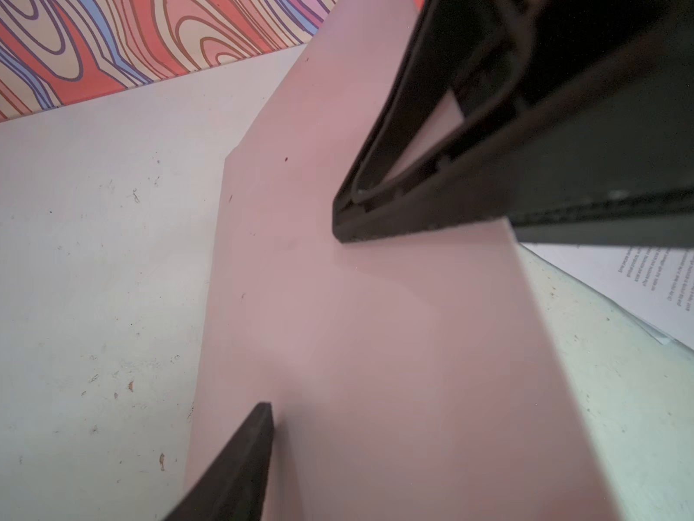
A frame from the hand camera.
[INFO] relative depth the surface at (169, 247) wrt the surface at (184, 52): -0.150 metres
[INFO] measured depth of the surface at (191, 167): 0.350 metres
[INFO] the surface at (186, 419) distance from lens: 0.228 metres
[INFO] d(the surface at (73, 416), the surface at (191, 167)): 0.253 metres
